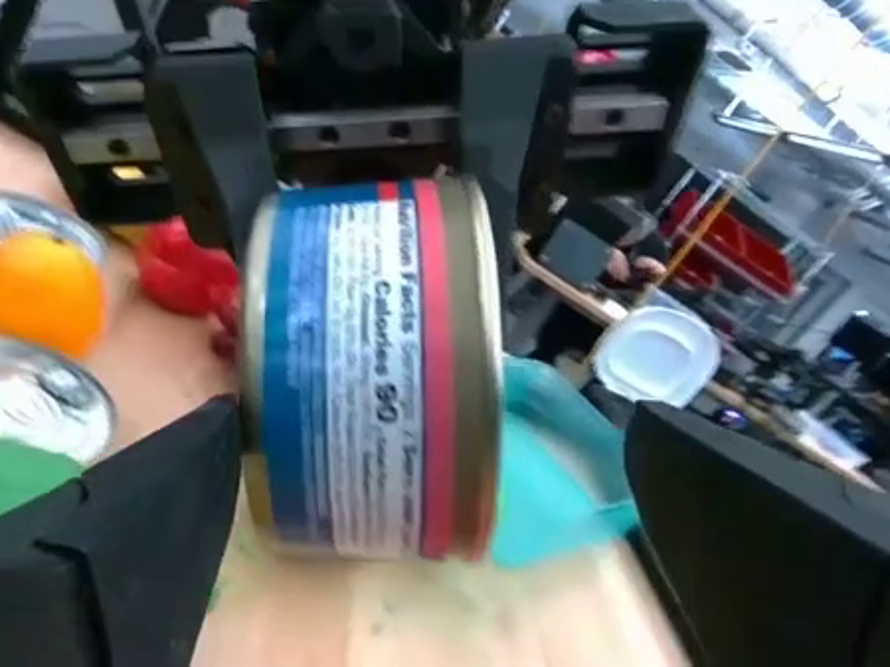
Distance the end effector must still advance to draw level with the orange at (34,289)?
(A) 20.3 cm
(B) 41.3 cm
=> (A) 20.3 cm
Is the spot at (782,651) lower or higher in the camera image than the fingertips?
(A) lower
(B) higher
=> (A) lower
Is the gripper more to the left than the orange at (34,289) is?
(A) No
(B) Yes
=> (A) No
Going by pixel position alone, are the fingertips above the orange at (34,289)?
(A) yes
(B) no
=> (B) no
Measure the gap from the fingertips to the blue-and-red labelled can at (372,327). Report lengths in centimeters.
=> 1.9 cm.
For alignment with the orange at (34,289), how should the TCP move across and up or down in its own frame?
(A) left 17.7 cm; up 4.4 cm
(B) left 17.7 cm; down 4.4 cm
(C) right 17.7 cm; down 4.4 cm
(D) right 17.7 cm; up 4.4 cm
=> (B) left 17.7 cm; down 4.4 cm
